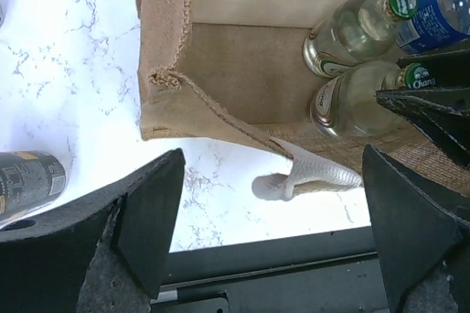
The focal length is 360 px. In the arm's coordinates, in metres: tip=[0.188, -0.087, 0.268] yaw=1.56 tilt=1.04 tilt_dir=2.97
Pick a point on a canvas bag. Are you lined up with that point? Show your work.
Canvas bag: pixel (227, 77)
Going straight down, the gripper lands at: (210, 161)
Offset right in the picture ≈ 0.016 m
Offset up in the picture ≈ 0.095 m
Picture right, in the arm's axes = (cos(yaw), sin(yaw)) = (cos(1.56), sin(1.56)) = (0.011, 1.000)
Picture up, in the arm's axes = (-sin(yaw), cos(yaw)) = (-1.000, 0.011)
Move = offset right × picture right + offset up × picture up = 0.016 × (0.011, 1.000) + 0.095 × (-1.000, 0.011) = (-0.095, 0.017) m
Target = tip + move = (0.188, -0.087) + (-0.095, 0.017) = (0.093, -0.070) m
Distance to move = √((-0.095)² + 0.017²) = 0.097 m
Lined up (within 0.02 m)? 0.097 ≥ 0.02, so no
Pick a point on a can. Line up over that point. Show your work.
Can: pixel (19, 182)
Going straight down, the gripper lands at: (210, 161)
Offset right in the picture ≈ -0.148 m
Offset up in the picture ≈ -0.017 m
Picture right, in the arm's axes = (cos(yaw), sin(yaw)) = (cos(1.56), sin(1.56)) = (0.011, 1.000)
Picture up, in the arm's axes = (-sin(yaw), cos(yaw)) = (-1.000, 0.011)
Move = offset right × picture right + offset up × picture up = -0.148 × (0.011, 1.000) + (-0.017) × (-1.000, 0.011) = (0.015, -0.148) m
Target = tip + move = (0.188, -0.087) + (0.015, -0.148) = (0.203, -0.235) m
Distance to move = √(0.015² + (-0.148)²) = 0.149 m
Lined up already (within 0.02 m)? 0.149 ≥ 0.02, so no
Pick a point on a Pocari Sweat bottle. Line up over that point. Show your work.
Pocari Sweat bottle: pixel (456, 4)
Going straight down, the gripper lands at: (210, 161)
Offset right in the picture ≈ 0.182 m
Offset up in the picture ≈ 0.129 m
Picture right, in the arm's axes = (cos(yaw), sin(yaw)) = (cos(1.56), sin(1.56)) = (0.011, 1.000)
Picture up, in the arm's axes = (-sin(yaw), cos(yaw)) = (-1.000, 0.011)
Move = offset right × picture right + offset up × picture up = 0.182 × (0.011, 1.000) + 0.129 × (-1.000, 0.011) = (-0.127, 0.183) m
Target = tip + move = (0.188, -0.087) + (-0.127, 0.183) = (0.061, 0.096) m
Distance to move = √((-0.127)² + 0.183²) = 0.223 m
Lined up already (within 0.02 m)? 0.223 ≥ 0.02, so no
